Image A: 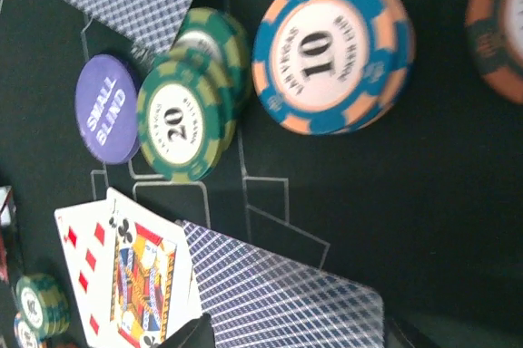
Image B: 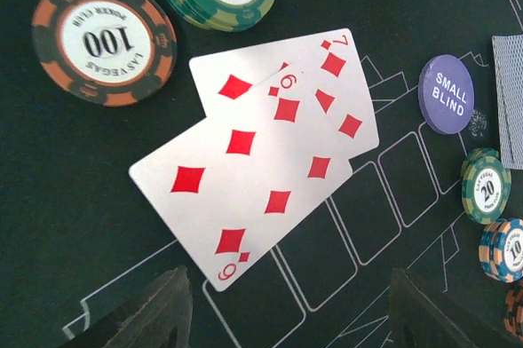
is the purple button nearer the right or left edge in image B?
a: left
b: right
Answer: b
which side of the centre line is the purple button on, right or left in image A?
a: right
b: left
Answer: b
